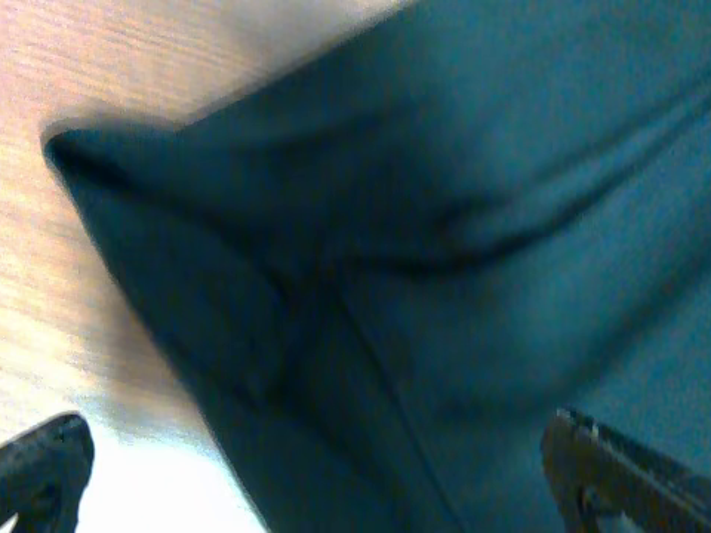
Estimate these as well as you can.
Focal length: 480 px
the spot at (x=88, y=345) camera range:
0.153 metres
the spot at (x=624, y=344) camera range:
0.201 metres
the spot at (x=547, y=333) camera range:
0.194 metres
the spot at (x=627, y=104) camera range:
0.220 metres
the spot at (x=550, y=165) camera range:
0.206 metres
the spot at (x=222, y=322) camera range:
0.164 metres
